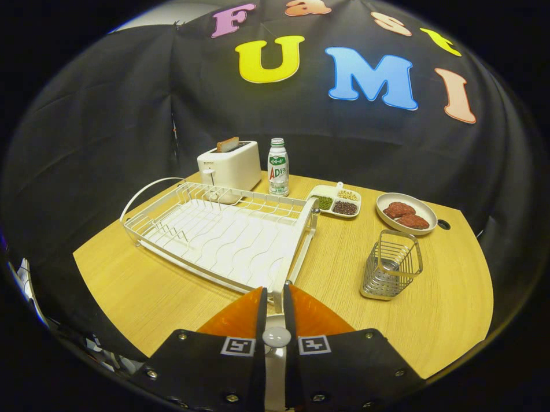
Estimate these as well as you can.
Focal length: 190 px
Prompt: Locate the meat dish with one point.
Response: (403, 209)

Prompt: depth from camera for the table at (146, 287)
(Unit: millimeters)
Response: 278 millimetres

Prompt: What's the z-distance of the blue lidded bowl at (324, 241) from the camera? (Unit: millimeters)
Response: No blue lidded bowl in view, so I can't say.

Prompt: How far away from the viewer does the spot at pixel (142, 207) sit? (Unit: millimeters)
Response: 564 millimetres

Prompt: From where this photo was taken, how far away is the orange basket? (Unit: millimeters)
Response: This image doesn't seem to have an orange basket in it.

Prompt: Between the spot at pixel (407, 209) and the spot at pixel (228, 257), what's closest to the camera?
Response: the spot at pixel (228, 257)

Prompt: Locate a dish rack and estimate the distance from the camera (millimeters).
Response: (227, 235), 415 millimetres

